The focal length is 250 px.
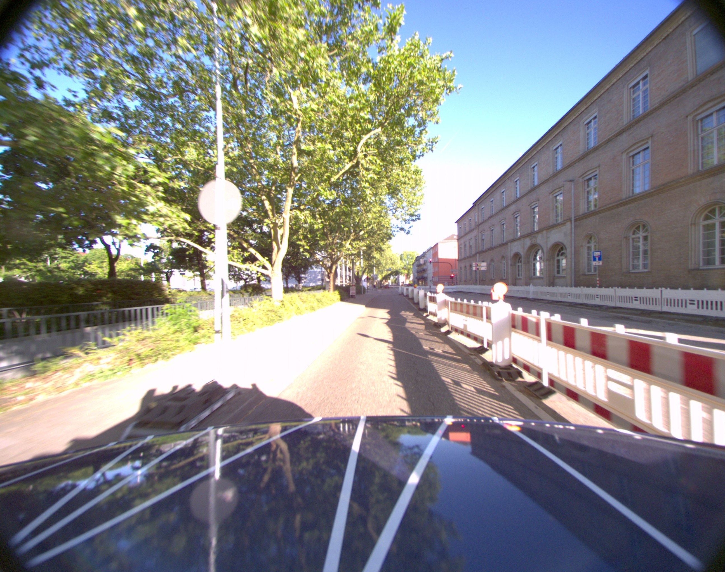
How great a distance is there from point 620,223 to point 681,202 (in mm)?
3182

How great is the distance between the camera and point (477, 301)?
2159cm

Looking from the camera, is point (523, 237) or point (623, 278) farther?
point (523, 237)

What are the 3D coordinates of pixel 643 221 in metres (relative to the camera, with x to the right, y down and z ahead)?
(14.88, -3.61, 13.57)

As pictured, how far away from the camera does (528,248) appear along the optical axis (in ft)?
81.2

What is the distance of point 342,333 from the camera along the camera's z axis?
926cm

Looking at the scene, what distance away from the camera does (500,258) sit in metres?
31.3

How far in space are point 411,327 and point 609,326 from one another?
7272 millimetres

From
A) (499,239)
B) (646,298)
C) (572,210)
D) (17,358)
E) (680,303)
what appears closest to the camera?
(17,358)

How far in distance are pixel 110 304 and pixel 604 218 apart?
26904 mm

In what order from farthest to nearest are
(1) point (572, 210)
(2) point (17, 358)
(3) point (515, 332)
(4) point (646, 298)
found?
(1) point (572, 210) > (4) point (646, 298) > (2) point (17, 358) > (3) point (515, 332)

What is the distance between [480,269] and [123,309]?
35528mm

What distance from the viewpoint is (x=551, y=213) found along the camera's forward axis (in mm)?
21258

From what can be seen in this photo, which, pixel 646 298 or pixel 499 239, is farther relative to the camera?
pixel 499 239

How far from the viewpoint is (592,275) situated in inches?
665

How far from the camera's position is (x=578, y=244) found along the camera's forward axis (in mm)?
18195

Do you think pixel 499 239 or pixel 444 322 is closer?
pixel 444 322

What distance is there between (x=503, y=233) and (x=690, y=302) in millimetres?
20661

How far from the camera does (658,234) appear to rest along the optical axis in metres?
12.8

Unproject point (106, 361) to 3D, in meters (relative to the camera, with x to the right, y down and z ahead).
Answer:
(-4.90, 1.39, 4.84)

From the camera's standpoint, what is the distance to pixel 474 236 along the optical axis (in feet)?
136

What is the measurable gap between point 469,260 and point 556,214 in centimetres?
2354

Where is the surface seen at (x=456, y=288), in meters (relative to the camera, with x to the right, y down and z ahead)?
(15.74, 0.03, 43.22)
